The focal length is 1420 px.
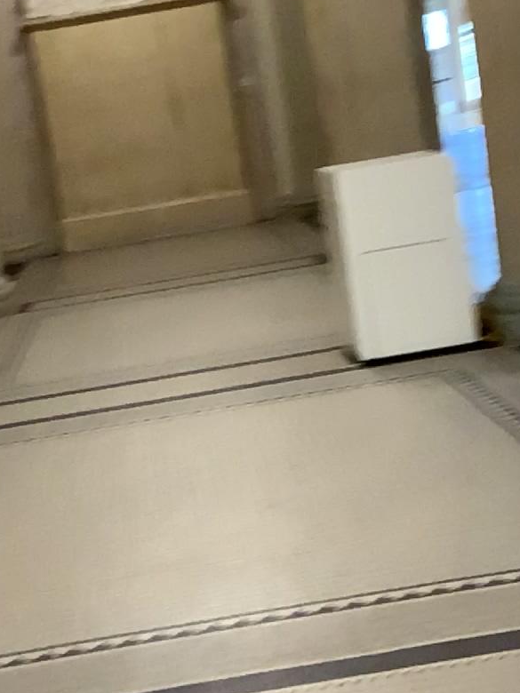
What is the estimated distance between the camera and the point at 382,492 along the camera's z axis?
16.4 feet

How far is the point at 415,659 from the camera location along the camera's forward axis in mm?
3609

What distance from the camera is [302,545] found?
460cm

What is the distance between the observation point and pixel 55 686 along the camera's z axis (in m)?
3.74

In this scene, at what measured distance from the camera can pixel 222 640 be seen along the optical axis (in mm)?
3908
